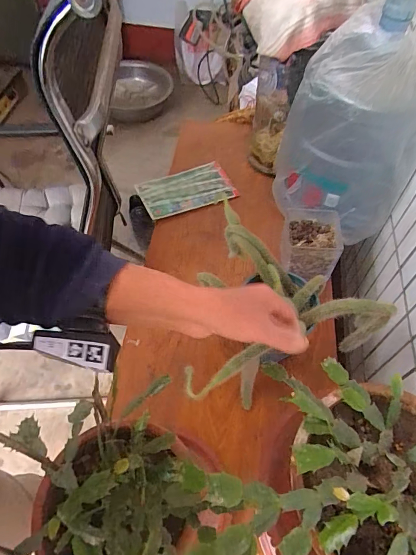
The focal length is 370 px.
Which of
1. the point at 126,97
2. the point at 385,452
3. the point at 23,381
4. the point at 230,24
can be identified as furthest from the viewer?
the point at 126,97

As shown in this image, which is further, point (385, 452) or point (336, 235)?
point (336, 235)

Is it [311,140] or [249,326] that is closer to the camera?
[249,326]

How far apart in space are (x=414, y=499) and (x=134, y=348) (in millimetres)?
569

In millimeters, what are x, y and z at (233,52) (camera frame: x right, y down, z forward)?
(133, -1152, 1937)

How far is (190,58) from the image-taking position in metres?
2.257

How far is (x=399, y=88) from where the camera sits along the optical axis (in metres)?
0.653

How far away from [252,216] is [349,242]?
0.863ft

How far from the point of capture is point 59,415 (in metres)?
1.164

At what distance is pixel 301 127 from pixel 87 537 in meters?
0.828

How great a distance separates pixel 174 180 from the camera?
1.063 metres

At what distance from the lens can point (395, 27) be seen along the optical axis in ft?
2.200

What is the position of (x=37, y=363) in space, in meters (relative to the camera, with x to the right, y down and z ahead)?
(-0.583, 0.295, 1.268)

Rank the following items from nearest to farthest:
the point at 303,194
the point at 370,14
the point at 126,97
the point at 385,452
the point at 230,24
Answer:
the point at 385,452, the point at 370,14, the point at 303,194, the point at 230,24, the point at 126,97

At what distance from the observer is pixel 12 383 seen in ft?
4.003

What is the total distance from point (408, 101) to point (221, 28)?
1.541m

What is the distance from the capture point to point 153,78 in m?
2.097

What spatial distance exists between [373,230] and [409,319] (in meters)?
0.296

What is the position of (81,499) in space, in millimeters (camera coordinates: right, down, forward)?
(-123, 216, 351)

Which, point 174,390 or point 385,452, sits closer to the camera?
point 385,452

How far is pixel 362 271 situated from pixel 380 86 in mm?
496

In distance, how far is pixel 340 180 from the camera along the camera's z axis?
2.626 feet

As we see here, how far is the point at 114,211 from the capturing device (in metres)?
1.164
